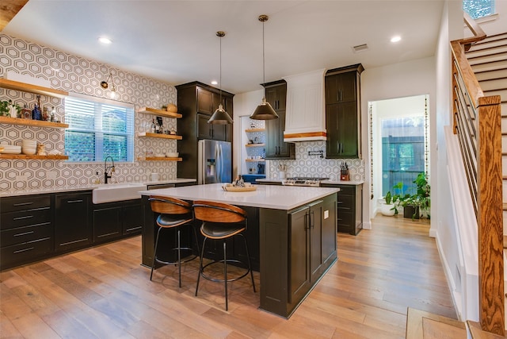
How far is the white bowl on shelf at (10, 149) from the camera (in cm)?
328.3
